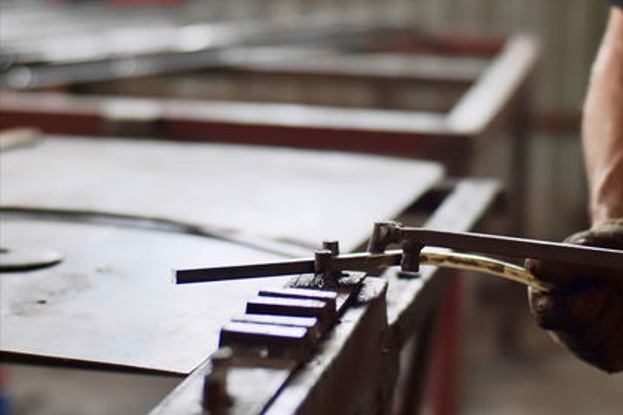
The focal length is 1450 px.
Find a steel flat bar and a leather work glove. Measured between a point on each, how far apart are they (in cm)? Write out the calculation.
Steel flat bar: pixel (289, 266), depth ≈ 136.1 cm
Leather work glove: pixel (596, 299), depth ≈ 151.5 cm
Offset across the image ≈ 31.6 cm
Depth offset = 151.5 − 136.1 = 15.4 cm
Straight-line distance = √(offset across the image² + depth offset²) = √(31.6² + 15.4²) = 35.2 cm
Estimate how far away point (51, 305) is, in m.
1.427
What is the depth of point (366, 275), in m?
1.405
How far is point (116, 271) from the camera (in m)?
1.537
